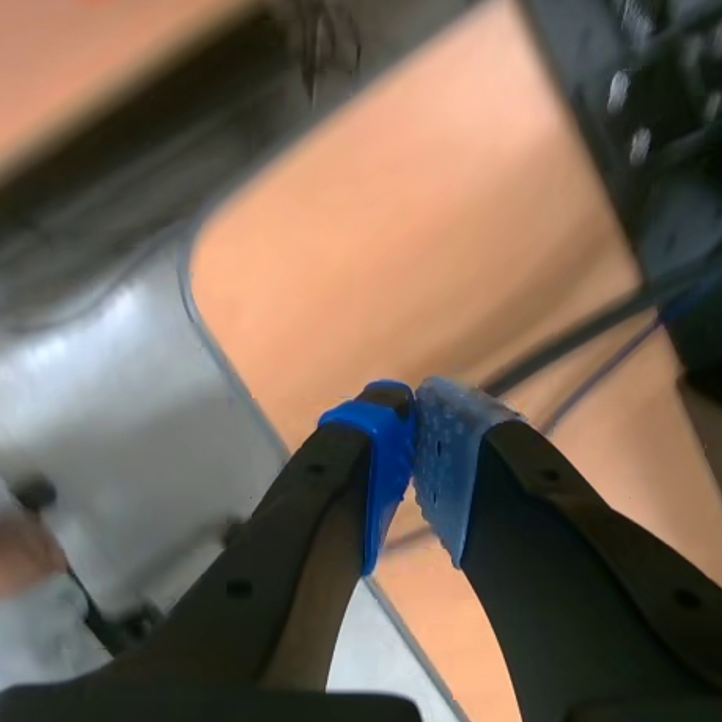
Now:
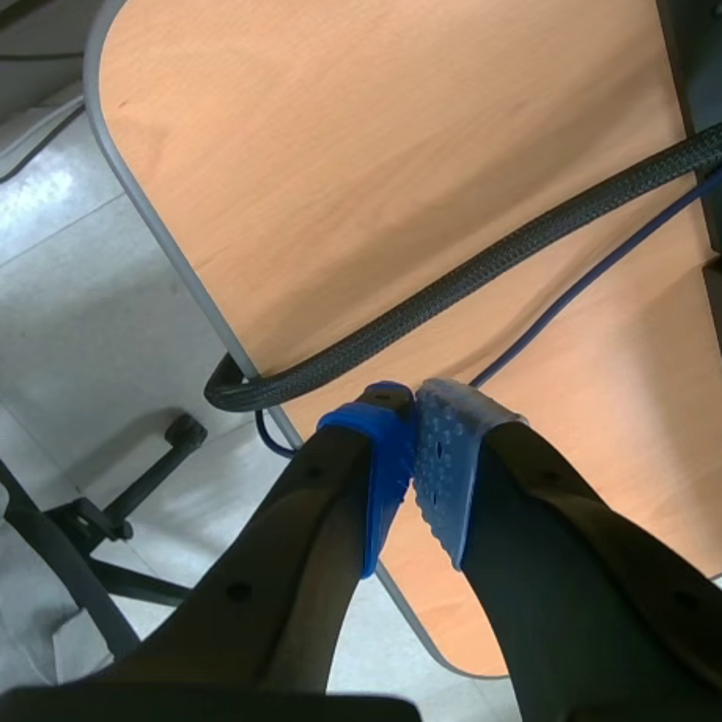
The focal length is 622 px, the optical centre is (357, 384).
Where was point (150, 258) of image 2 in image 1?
[206, 376]
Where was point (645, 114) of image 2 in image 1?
[608, 267]
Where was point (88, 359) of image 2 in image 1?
[151, 470]
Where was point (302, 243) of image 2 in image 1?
[343, 378]
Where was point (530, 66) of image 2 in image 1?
[513, 239]
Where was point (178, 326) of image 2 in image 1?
[233, 437]
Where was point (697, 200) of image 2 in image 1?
[662, 328]
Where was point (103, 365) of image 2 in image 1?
[164, 475]
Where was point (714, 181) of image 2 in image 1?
[673, 314]
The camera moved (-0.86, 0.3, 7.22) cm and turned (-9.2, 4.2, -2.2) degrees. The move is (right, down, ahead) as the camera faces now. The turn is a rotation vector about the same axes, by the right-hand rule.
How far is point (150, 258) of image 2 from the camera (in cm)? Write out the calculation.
Match in image 1: (206, 376)
Lens distortion: small
Without the rotation = (206, 376) rotated by (9.2, -4.2, 2.2) degrees = (156, 267)
Shift in y = 267 - 258 = 9 px, too small to triangulate
Estimated depth: about 100.7 cm
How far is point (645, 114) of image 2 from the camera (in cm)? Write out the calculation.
Match in image 1: (608, 267)
Lens distortion: small
Without the rotation = (608, 267) rotated by (9.2, -4.2, 2.2) degrees = (572, 173)
Shift in x = 572 - 645 = -73 px
Pixels from centre = 572 - 357 = 215 px
Depth = (focal length * move right - pixels from centre * move ahead) / shift = (622 * (-0.86) - 215 * 7.22) / (-73) = (-534.92 - 1552.3) / (-73) = -2087.22 / (-73) = 28.6 cm
